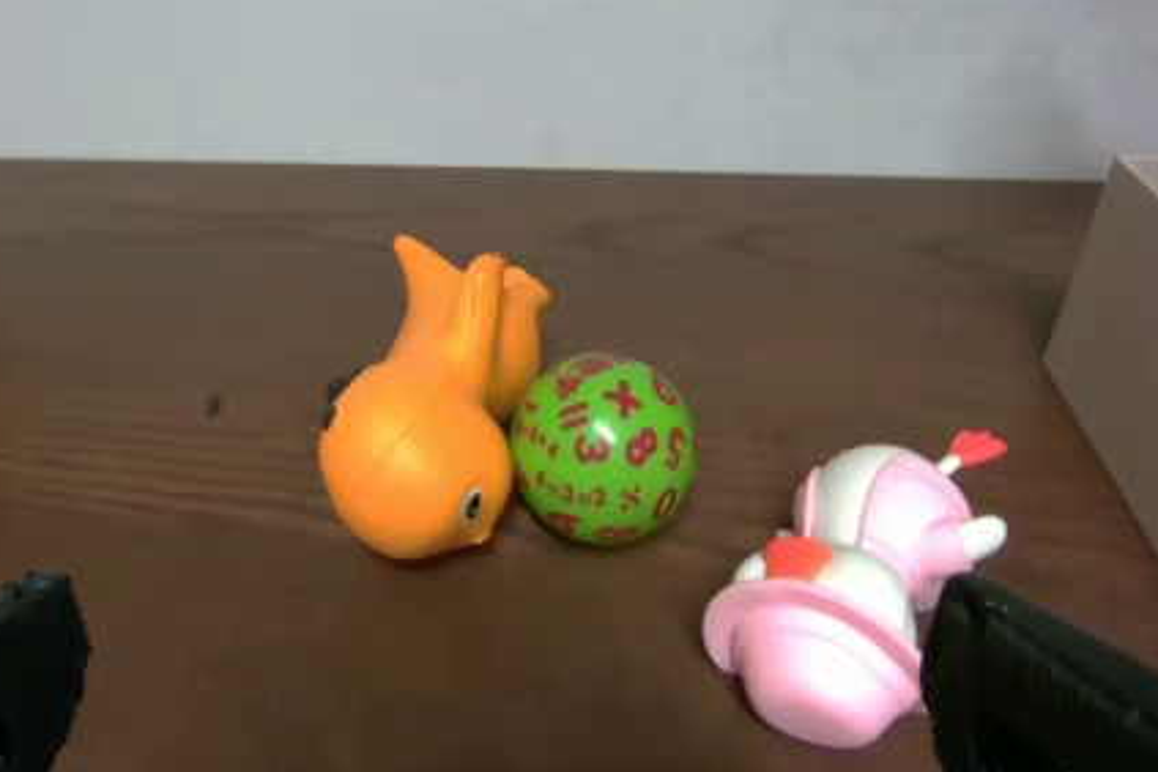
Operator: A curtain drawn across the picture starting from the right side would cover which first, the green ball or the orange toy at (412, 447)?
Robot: The green ball.
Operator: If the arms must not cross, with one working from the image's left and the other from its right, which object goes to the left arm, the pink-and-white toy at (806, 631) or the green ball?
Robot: The green ball.
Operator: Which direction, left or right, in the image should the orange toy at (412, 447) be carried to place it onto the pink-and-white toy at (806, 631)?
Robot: Right.
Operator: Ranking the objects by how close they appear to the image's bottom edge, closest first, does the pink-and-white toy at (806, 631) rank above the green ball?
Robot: Yes.
